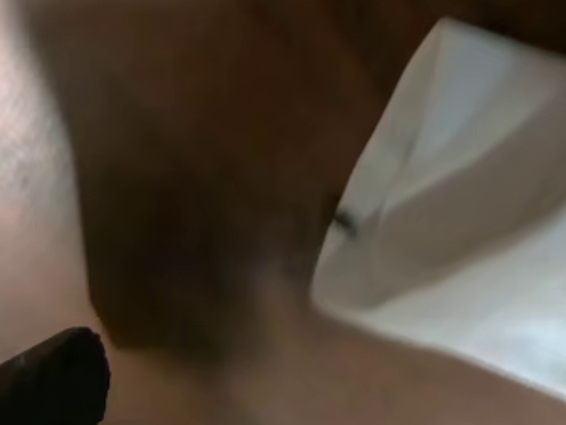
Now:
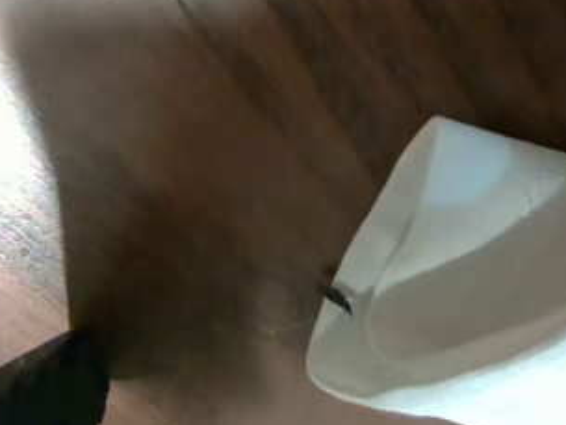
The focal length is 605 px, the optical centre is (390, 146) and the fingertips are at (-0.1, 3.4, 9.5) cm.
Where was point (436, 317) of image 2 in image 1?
[441, 239]
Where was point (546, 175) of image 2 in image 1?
[552, 79]
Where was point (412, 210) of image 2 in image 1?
[417, 124]
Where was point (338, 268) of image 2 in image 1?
[343, 193]
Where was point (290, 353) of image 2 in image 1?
[294, 283]
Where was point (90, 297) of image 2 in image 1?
[92, 229]
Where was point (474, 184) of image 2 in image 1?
[479, 92]
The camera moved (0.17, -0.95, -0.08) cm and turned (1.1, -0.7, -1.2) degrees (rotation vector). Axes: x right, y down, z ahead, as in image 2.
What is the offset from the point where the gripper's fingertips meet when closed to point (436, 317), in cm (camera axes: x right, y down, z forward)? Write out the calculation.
Same point in image 1: (441, 239)
Lens distortion: small
Corrected for the turn = (441, 239) rotated by (-1.1, 0.7, 1.2) degrees = (447, 252)
Shift in y = 252 - 317 = -65 px
Pixels from centre = 252 - 146 = 106 px
Depth = (focal length · move down - pixels from centre · move ahead) / shift = (605 · (-0.95) - 106 · (-0.08)) / (-65) = (-574.75 - (-8.48)) / (-65) = -566.27 / (-65) = 8.7 cm
Right of the camera = (x - centre x) · depth / focal length = (436 - 390) · 8.7 / 605 = 0.7 cm
Down from the camera = (y - centre y) · depth / focal length = (317 - 146) · 8.7 / 605 = 2.5 cm
Offset = (right, down, depth) - fingertips = (0.7, 2.5, 8.7) - (-0.1, 3.4, 9.5) = (0.8, -0.9, -0.8) cm
Is that point where the fingertips would close? maybe
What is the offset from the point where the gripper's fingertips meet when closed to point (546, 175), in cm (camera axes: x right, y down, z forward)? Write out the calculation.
Same point in image 1: (552, 79)
Lens distortion: small
Corrected for the turn = (552, 79) rotated by (-1.1, 0.7, 1.2) degrees = (561, 94)
Shift in y = 94 - 175 = -81 px
Pixels from centre = 94 - 146 = -52 px
Depth = (focal length · move down - pixels from centre · move ahead) / shift = (605 · (-0.95) - (-52) · (-0.08)) / (-81) = (-574.75 - 4.16) / (-81) = -578.91 / (-81) = 7.1 cm
Right of the camera = (x - centre x) · depth / focal length = (546 - 390) · 7.1 / 605 = 1.8 cm
Down from the camera = (y - centre y) · depth / focal length = (175 - 146) · 7.1 / 605 = 0.3 cm
Offset = (right, down, depth) - fingertips = (1.8, 0.3, 7.1) - (-0.1, 3.4, 9.5) = (1.9, -3.1, -2.4) cm
Is that point where the fingertips would close? no
